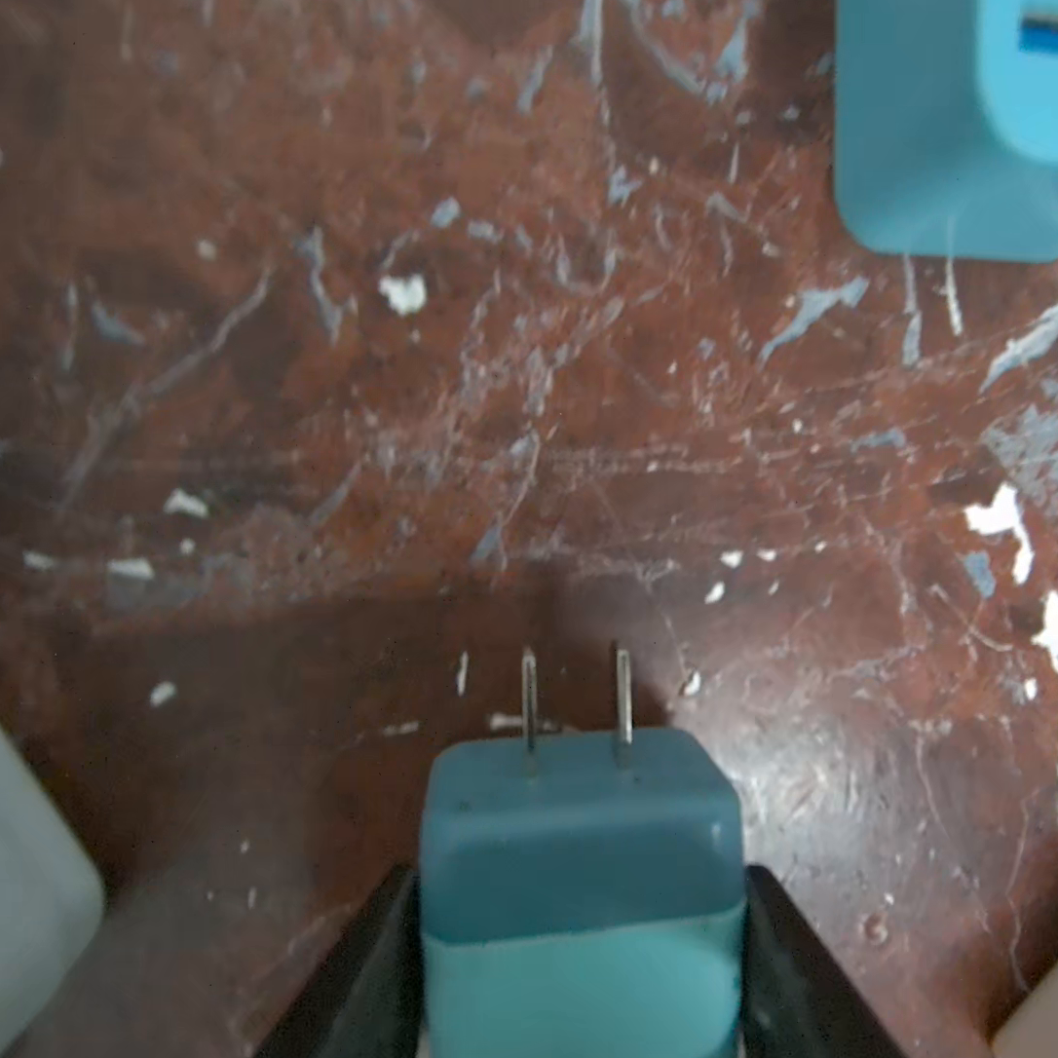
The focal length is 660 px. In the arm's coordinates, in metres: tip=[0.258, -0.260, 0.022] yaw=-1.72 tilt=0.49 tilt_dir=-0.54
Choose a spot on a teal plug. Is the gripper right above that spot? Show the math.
Teal plug: pixel (580, 861)
Going straight down, the gripper lands at: (580, 901)
Gap right in the image ≈ -0.003 m
Gap up in the image ≈ 0.015 m
Image right, in the arm's axes = (cos(yaw), sin(yaw)) = (cos(-1.72), sin(-1.72)) = (-0.149, -0.989)
Image up, in the arm's axes = (-sin(yaw), cos(yaw)) = (0.989, -0.149)
Move = gap right × image right + gap up × image up = -0.003 × (-0.149, -0.989) + 0.015 × (0.989, -0.149) = (0.015, 0.001) m
Target = tip + move = (0.258, -0.260) + (0.015, 0.001) = (0.273, -0.259) m
Length of the move = √(0.015² + 0.001²) = 0.015 m
Lined up (within 0.02 m)? 0.015 < 0.02, so yes
